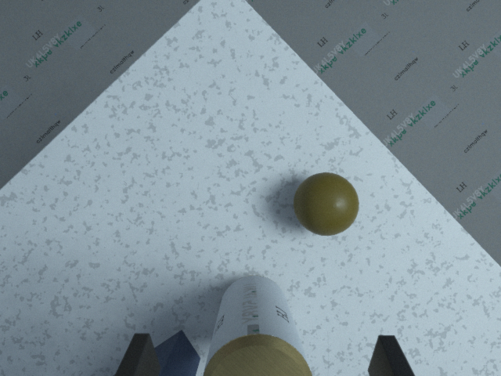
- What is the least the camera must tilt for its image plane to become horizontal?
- approx. 1°
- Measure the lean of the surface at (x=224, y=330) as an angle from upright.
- approx. 0°
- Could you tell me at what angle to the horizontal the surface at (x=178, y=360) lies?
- approx. 90°
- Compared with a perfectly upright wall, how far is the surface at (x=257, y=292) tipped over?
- approx. 0°
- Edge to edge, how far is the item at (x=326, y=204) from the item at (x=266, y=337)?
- approx. 2.4 inches
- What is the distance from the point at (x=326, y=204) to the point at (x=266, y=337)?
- approx. 4.3 inches
